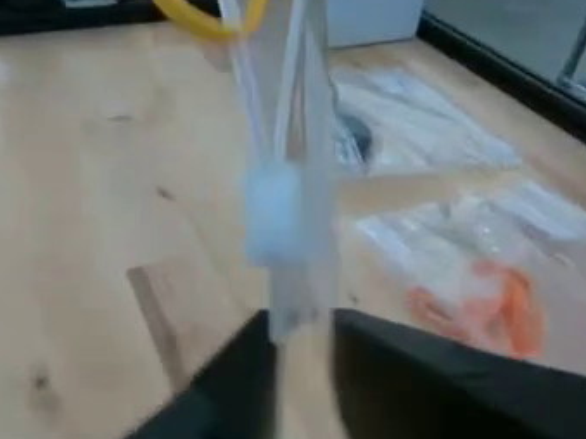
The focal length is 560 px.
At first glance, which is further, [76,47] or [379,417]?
[76,47]

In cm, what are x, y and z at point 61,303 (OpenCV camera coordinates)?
(-11.2, 4.0, 25.9)

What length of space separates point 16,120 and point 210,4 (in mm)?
258

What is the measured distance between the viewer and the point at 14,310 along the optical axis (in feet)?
0.83

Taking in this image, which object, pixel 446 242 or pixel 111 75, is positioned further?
pixel 111 75

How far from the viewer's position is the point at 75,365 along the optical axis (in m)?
0.23

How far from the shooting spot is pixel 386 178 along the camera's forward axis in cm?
37.2

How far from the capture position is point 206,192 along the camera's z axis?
0.34 m

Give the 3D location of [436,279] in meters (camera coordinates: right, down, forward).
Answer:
(0.076, 0.032, 0.304)

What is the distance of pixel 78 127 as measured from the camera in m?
0.38

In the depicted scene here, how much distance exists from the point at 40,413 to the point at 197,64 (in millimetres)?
341

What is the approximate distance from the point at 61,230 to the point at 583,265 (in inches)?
11.54

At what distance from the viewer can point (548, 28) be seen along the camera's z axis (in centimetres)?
290.9

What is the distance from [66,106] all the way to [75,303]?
200mm

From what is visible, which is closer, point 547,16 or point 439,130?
point 439,130

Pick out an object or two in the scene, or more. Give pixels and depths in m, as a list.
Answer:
- flat bag (557, 273): 0.318 m

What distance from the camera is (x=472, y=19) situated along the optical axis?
114.62 inches

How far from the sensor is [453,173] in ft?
1.27
